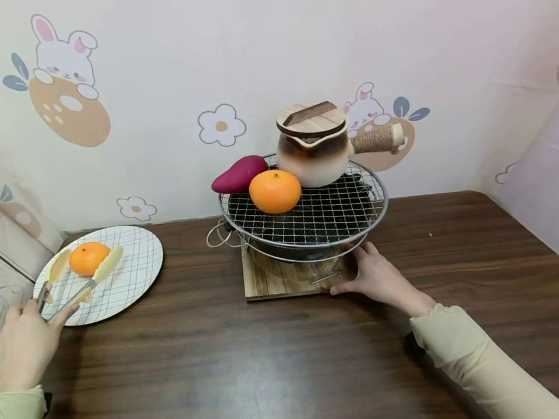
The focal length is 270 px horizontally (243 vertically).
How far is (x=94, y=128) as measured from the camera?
16.92 inches

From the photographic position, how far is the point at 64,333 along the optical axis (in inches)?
16.81

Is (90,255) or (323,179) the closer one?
(323,179)

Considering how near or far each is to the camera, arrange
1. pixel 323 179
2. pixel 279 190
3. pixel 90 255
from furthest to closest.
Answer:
pixel 90 255
pixel 323 179
pixel 279 190

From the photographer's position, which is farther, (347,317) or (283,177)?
(347,317)

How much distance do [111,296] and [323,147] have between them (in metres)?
0.475

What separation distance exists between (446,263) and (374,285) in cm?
21.4

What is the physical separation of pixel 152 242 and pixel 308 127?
429mm

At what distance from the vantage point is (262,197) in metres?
0.389

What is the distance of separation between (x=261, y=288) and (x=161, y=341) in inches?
7.45

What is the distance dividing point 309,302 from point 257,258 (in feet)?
0.415

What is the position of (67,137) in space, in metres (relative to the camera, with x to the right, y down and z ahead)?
(-0.378, -0.143, 0.443)

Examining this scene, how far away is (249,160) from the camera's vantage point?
43.9 centimetres

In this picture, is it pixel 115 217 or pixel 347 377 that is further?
pixel 115 217

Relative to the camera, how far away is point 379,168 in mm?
605

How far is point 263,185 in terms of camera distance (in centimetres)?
38.7

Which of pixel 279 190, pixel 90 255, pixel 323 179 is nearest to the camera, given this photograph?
pixel 279 190

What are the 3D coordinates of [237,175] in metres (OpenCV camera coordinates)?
(-0.066, -0.059, 0.417)

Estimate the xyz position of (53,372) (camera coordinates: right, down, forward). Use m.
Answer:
(-0.352, 0.282, 0.383)

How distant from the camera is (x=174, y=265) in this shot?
538 millimetres

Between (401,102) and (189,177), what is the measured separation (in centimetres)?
44.6

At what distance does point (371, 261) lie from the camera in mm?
451

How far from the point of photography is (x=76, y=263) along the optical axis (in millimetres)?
466
